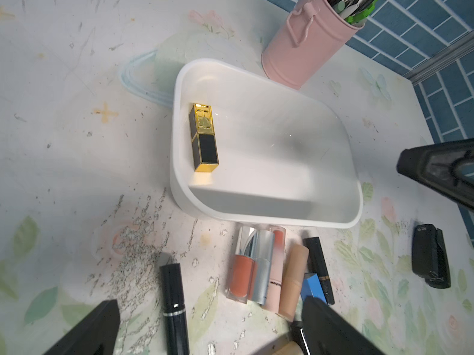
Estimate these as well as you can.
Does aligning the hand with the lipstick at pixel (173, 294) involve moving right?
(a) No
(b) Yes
(a) No

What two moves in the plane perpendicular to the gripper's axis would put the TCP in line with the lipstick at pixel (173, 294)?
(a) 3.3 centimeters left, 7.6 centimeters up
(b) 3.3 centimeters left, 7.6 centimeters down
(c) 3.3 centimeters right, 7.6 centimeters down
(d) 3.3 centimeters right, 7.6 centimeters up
(b) 3.3 centimeters left, 7.6 centimeters down

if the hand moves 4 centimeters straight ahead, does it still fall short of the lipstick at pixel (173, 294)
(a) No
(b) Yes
(b) Yes

